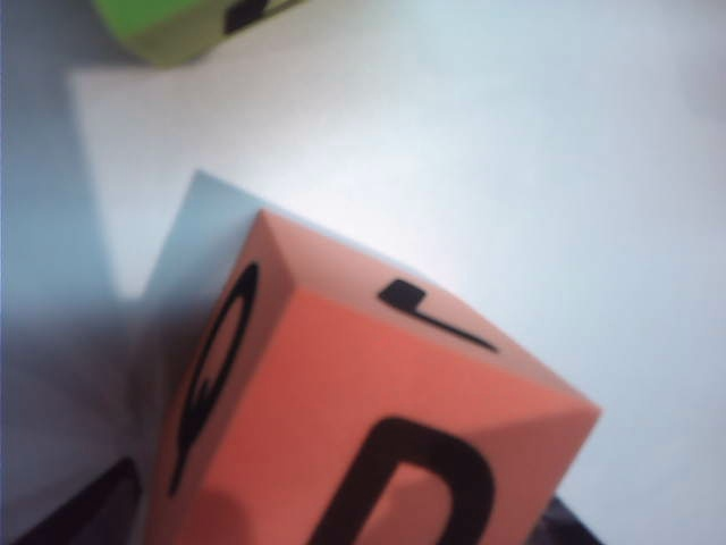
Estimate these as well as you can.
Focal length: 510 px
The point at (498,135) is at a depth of 11.3 centimetres.
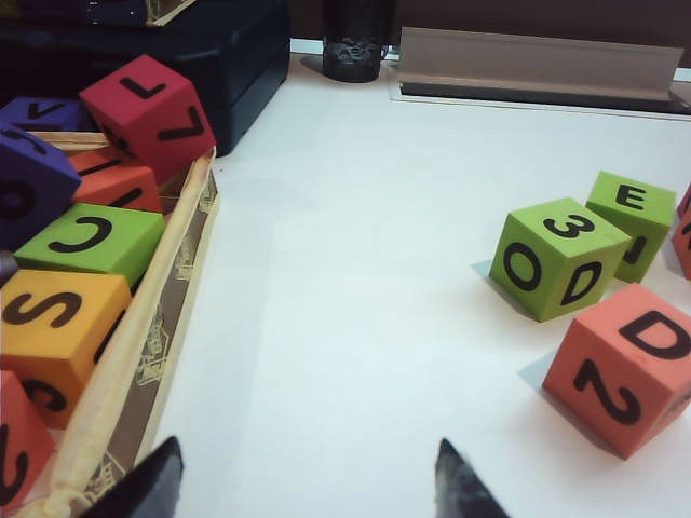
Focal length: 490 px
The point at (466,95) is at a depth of 60.3 centimetres.
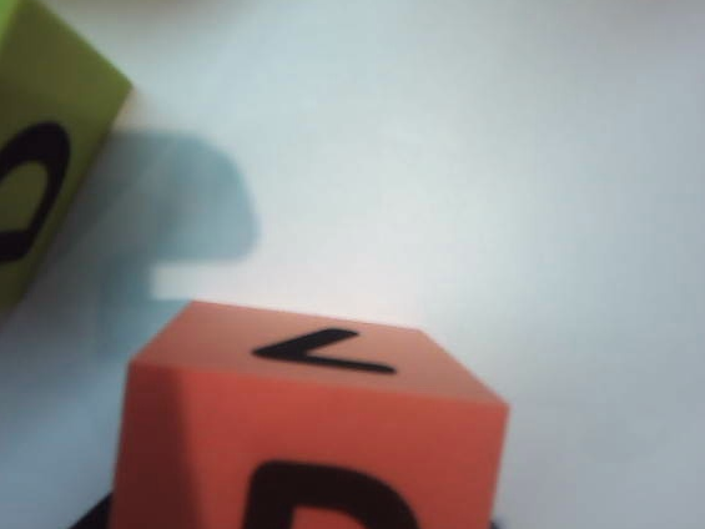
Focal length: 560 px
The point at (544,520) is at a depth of 13.4 centimetres.
